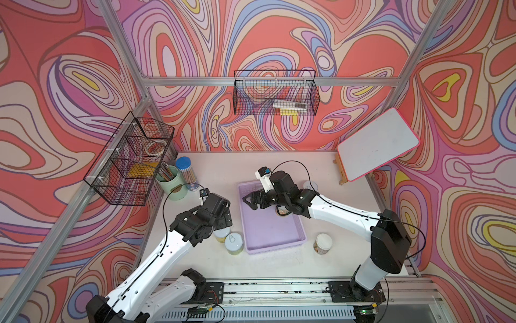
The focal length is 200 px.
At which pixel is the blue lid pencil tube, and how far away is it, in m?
(183, 163), 0.908 m
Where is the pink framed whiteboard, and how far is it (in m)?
(360, 154), 1.103 m
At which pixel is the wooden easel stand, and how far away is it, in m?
(344, 179), 1.035 m
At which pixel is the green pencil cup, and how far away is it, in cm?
(169, 178), 93.9 cm
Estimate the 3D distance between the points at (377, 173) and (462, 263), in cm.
56.0
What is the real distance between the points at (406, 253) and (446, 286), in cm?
47.0
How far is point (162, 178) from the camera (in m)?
0.939
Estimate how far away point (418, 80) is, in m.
0.835
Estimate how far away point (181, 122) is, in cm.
110.0
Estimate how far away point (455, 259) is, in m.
0.683
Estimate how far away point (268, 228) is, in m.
0.915
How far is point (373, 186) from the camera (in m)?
1.103
